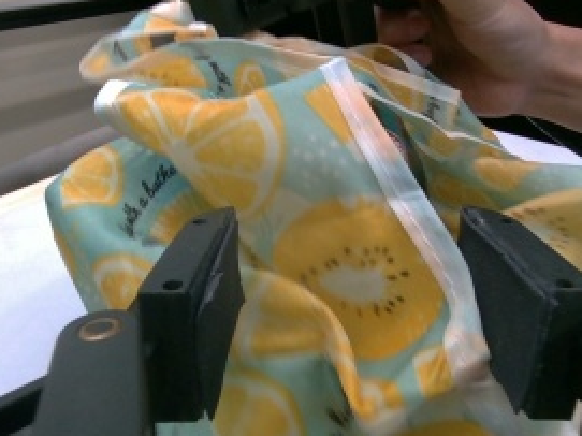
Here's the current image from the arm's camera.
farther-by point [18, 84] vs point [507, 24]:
1217 mm
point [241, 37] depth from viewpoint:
186 mm
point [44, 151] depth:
1577 mm
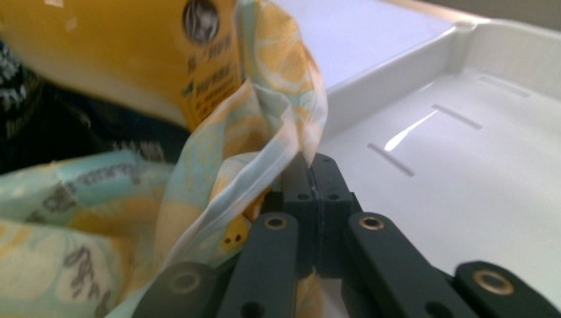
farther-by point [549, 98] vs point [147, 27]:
132 mm
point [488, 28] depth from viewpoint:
207 mm
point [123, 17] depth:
60 mm
